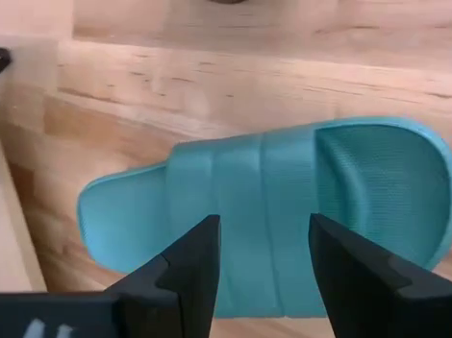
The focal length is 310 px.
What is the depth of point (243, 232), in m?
0.152
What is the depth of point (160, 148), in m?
0.244
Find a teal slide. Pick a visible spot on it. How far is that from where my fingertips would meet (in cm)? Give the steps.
Where the fingertips would meet: at (269, 227), depth: about 10.9 cm
Teal slide: at (361, 169), depth: about 15.8 cm
Ahead = object depth - fingertip depth = 15.8 - 10.9 = 4.9 cm
Right of the fingertips: about 5.1 cm
Down from the fingertips: about -2.1 cm
Total distance = sqrt(ahead^2 + right^2 + down^2) = sqrt(4.9^2 + 5.1^2 + (-2.1)^2) = 7.4 cm
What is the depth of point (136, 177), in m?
0.228
